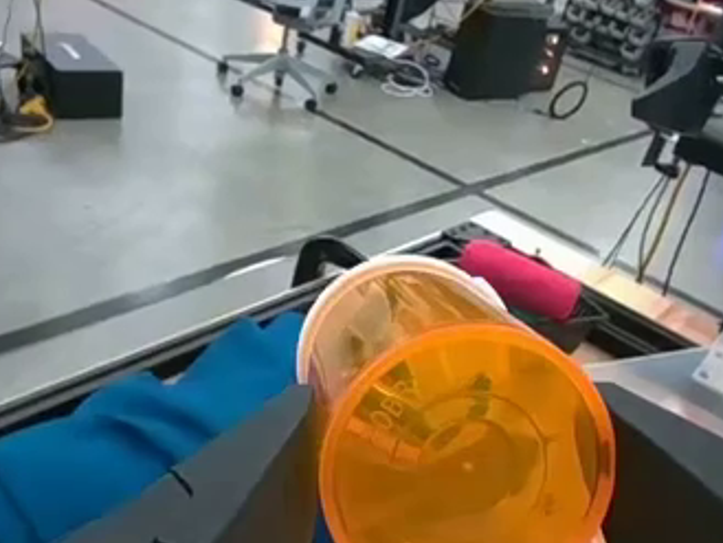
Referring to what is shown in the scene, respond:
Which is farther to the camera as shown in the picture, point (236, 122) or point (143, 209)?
point (236, 122)

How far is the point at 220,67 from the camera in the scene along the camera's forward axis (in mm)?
4067

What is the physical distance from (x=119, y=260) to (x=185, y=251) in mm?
214

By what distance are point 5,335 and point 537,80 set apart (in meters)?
4.09

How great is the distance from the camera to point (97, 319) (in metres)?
1.99

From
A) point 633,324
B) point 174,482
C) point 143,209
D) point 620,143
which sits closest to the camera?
point 174,482

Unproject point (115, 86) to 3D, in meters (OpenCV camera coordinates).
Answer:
(-1.067, -0.802, 3.158)

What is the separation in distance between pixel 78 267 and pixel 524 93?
12.017 ft

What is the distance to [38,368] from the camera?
1.79 metres

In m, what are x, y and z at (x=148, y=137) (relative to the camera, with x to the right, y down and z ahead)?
(-0.918, -0.579, 3.133)

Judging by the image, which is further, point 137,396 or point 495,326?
point 137,396

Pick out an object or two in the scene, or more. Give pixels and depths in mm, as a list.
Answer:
- bottle (458, 458): 89 mm

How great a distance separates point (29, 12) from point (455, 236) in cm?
392.8

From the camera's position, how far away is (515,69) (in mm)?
4778

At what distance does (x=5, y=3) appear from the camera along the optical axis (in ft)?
12.74

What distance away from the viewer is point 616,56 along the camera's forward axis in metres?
5.71

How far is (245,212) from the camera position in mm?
2709

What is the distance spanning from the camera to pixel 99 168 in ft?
9.19
